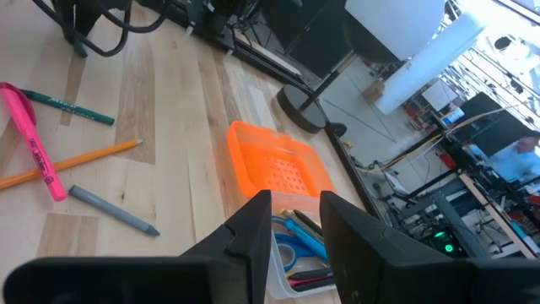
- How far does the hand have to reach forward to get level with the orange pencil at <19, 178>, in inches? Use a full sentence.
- The forward offset of the orange pencil at <19, 178> from the gripper's fingertips along the tool axis is 4.1 inches.
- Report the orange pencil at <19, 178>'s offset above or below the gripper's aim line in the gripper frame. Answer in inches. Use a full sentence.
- The gripper's vertical error to the orange pencil at <19, 178>, expressed in its own frame, is 1.6 inches down.
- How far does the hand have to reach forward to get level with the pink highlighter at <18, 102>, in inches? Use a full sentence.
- The forward offset of the pink highlighter at <18, 102> from the gripper's fingertips along the tool axis is 6.1 inches.
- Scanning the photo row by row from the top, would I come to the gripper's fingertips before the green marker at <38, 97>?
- No.
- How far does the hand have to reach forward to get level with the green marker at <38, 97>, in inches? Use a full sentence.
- The forward offset of the green marker at <38, 97> from the gripper's fingertips along the tool axis is 7.2 inches.
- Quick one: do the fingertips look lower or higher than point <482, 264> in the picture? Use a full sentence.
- The fingertips are higher in the picture.
